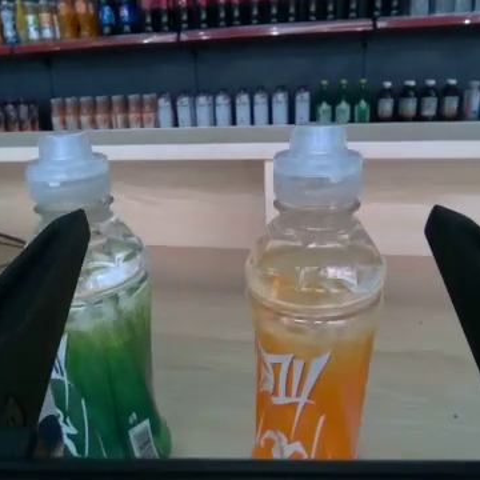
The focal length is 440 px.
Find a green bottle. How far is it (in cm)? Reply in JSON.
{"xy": [91, 332], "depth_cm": 21.9}
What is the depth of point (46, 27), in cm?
190.4
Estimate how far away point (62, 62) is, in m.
2.085
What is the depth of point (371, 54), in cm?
181.9
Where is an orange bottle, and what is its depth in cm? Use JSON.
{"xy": [315, 320], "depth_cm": 18.1}
